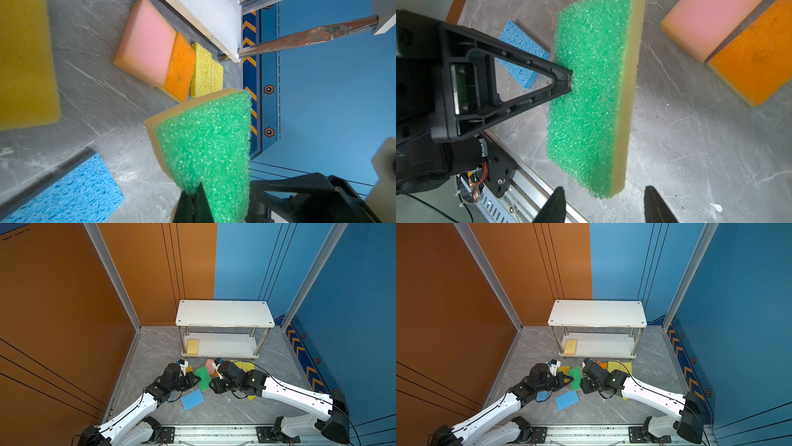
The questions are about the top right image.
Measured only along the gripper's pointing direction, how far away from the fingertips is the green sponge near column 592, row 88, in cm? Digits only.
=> 4.2
